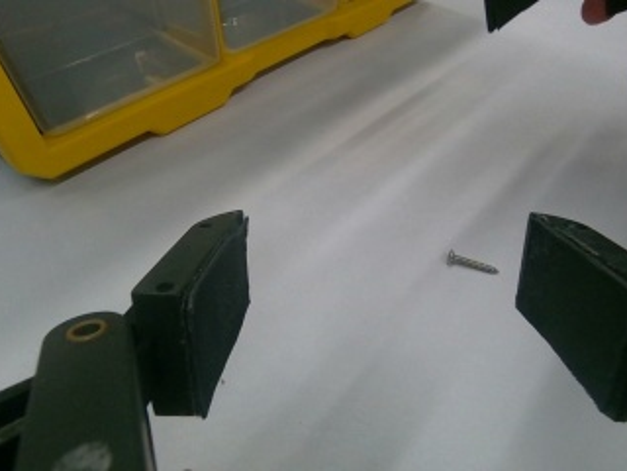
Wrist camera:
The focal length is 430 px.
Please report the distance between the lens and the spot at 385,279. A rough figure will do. 19 centimetres
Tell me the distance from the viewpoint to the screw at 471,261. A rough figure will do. 20 centimetres
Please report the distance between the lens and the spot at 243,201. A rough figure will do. 23 centimetres
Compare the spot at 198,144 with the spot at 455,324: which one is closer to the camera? the spot at 455,324
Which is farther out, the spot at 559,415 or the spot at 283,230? the spot at 283,230
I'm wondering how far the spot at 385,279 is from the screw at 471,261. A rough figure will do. 4 centimetres
